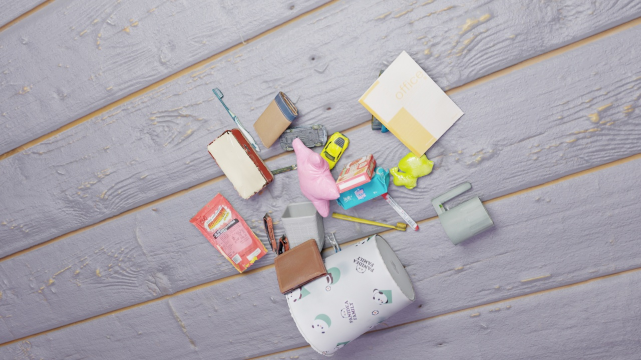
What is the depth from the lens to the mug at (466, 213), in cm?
109.3
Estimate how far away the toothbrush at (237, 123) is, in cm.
114.9
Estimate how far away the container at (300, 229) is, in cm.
117.5
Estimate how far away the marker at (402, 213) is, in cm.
114.6
